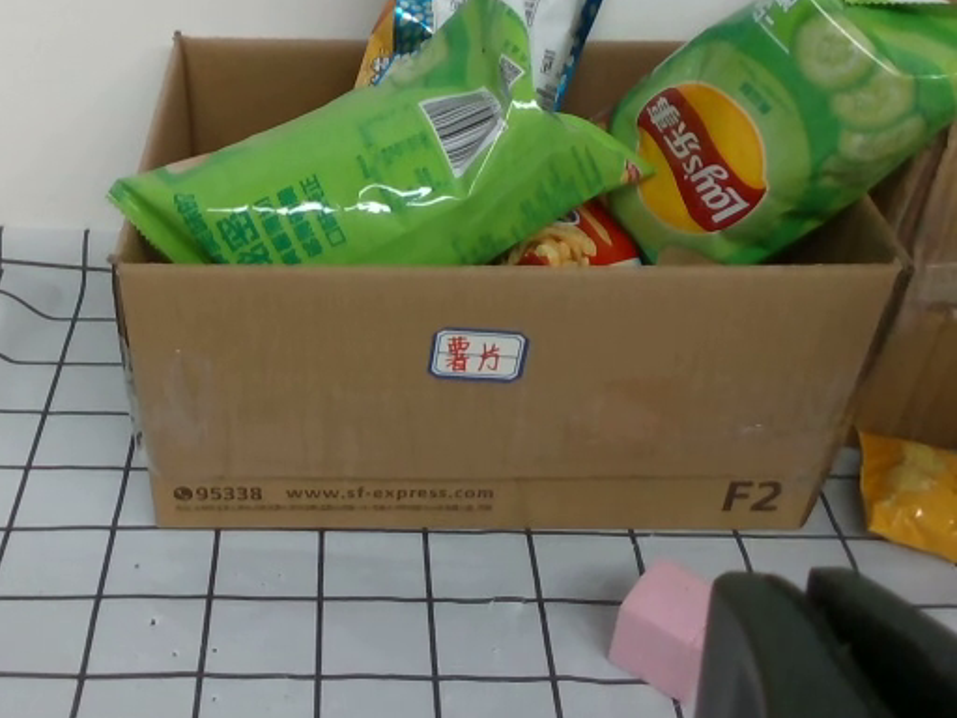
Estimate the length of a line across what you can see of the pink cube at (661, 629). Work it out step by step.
True span ~ 5.0 cm
Endpoints: (650, 683), (675, 562)
Apparent span = sqrt((675 - 650)**2 + (683 - 562)**2) = 124 px
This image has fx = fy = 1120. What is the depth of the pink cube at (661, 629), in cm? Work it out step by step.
Depth = focal length * true span / apparent span = 1120 * 5.0 / 124 = 45.2 cm
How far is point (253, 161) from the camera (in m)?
0.452
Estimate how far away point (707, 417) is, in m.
0.480
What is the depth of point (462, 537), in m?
0.528
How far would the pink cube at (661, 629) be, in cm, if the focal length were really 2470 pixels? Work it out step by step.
Depth = focal length * true span / apparent span = 2470 * 5.0 / 124 = 99.6 cm
